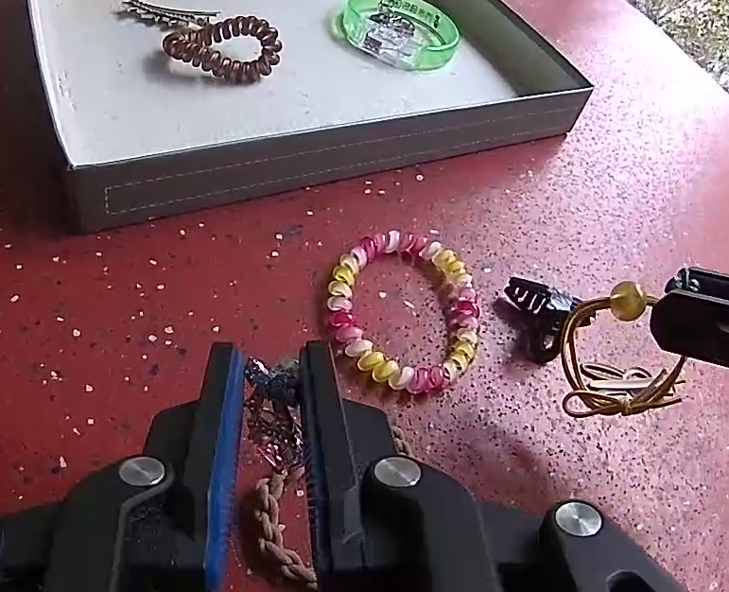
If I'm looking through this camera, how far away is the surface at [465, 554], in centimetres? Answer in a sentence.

The surface at [465, 554] is at a depth of 7.0 cm.

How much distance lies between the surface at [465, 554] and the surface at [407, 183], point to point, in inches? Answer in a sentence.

distance from the surface at [465, 554] to the surface at [407, 183] is roughly 8.8 in

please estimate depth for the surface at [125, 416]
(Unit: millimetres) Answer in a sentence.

The surface at [125, 416] lies at roughly 178 mm from the camera.

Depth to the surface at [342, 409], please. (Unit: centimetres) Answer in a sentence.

The estimated depth of the surface at [342, 409] from the camera is 10.2 cm.

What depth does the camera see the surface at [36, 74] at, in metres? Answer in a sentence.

The range from the camera to the surface at [36, 74] is 0.250 m.

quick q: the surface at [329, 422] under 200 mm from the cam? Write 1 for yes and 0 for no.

1

